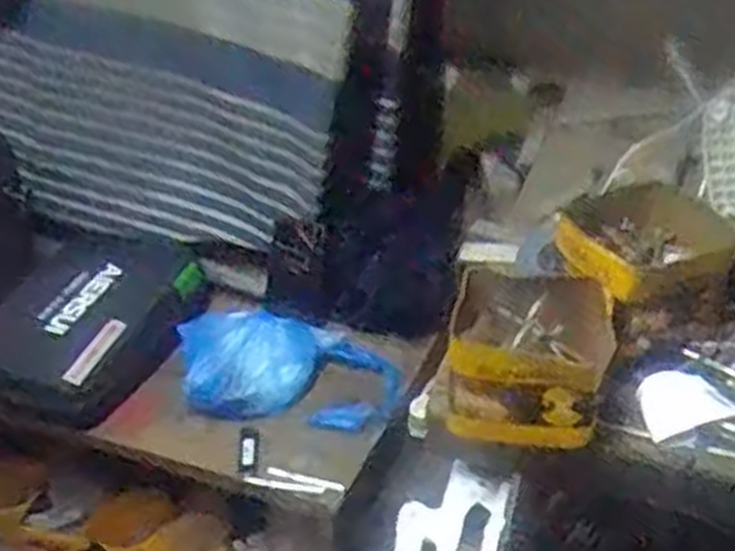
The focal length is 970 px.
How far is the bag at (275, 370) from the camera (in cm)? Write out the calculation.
Edges: (181, 356), (401, 378)
Real size ≈ 27.7 cm
Size in pixels = √((401 - 181)² + (378 - 356)²) = 221 px
Depth = focal length × real size / size in pixels = 970 × 27.7 / 221 = 121.6 cm
